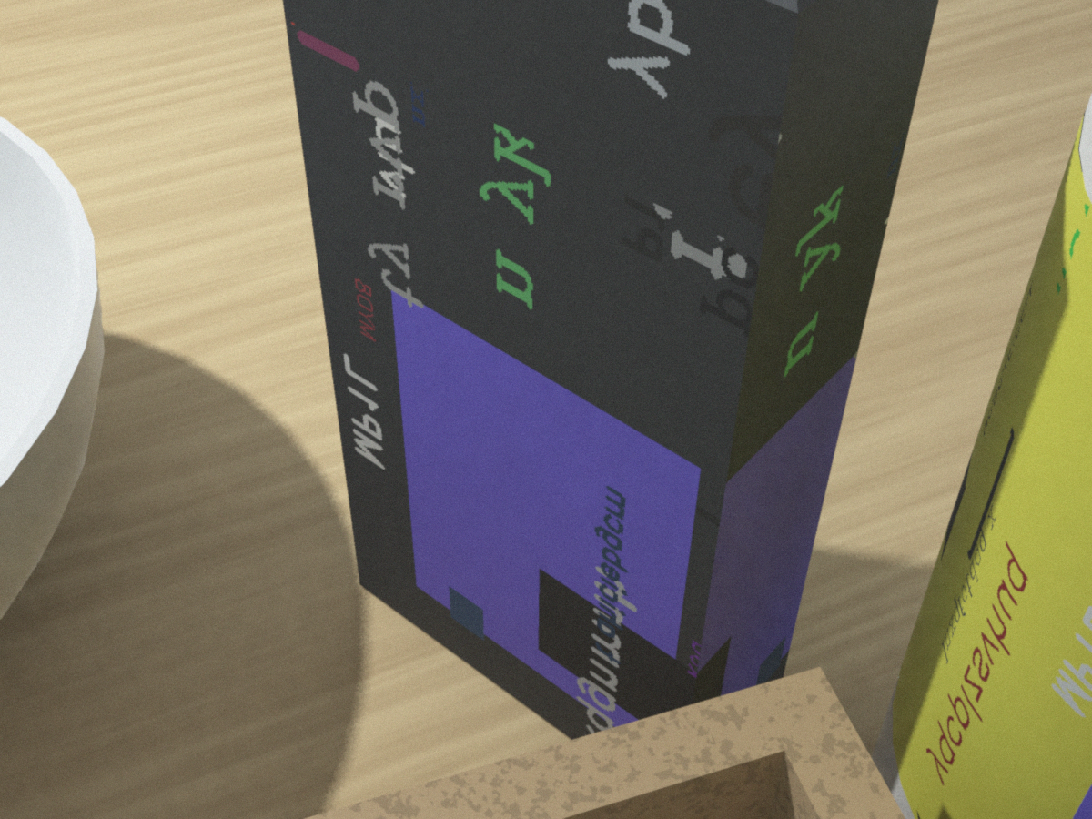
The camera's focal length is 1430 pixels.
[INFO] distance camera to pixel x=1011, y=549: 7.3 inches
[INFO] distance camera to pixel x=96, y=599: 12.2 inches
[INFO] distance camera to pixel x=44, y=527: 10.1 inches
